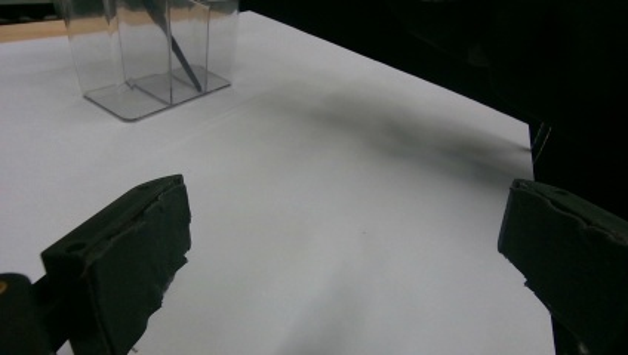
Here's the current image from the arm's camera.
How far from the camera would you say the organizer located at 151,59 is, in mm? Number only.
244
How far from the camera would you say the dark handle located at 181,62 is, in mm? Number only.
269
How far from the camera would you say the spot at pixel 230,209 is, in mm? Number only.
210
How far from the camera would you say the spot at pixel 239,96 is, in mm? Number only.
330
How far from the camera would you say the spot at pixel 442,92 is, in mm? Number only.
486
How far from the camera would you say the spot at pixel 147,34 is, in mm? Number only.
229
